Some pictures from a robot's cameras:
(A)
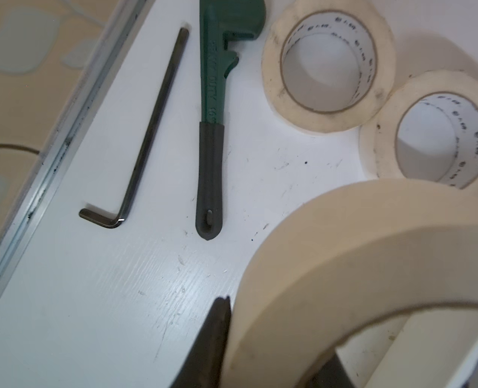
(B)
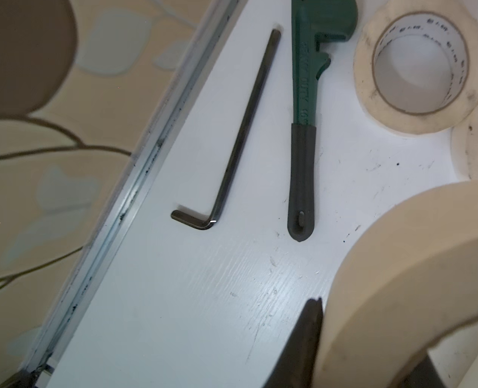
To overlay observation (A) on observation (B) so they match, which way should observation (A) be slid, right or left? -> right
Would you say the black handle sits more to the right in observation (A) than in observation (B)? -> no
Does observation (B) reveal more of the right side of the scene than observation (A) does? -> no
